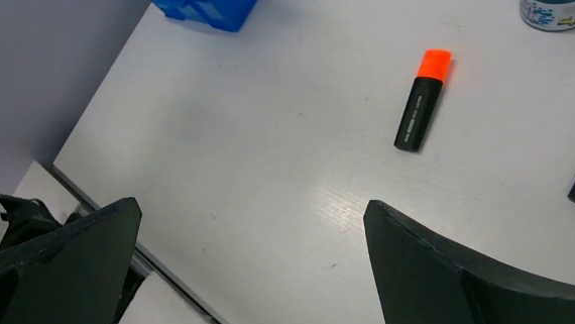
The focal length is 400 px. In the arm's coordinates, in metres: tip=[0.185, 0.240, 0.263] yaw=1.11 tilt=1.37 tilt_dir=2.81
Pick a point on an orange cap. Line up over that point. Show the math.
Orange cap: pixel (436, 61)
Going straight down, the gripper lands at: (411, 292)
Offset right in the image ≈ 0.061 m
Offset up in the image ≈ 0.210 m
Image right, in the arm's axes = (cos(yaw), sin(yaw)) = (cos(1.11), sin(1.11)) = (0.445, 0.896)
Image up, in the arm's axes = (-sin(yaw), cos(yaw)) = (-0.896, 0.445)
Move = offset right · image right + offset up · image up = 0.061 · (0.445, 0.896) + 0.210 · (-0.896, 0.445) = (-0.161, 0.148) m
Target = tip + move = (0.185, 0.240) + (-0.161, 0.148) = (0.024, 0.388) m
Length of the move = √((-0.161)² + 0.148²) = 0.219 m
Lined up to begin with (within 0.02 m)? 0.219 ≥ 0.02, so no
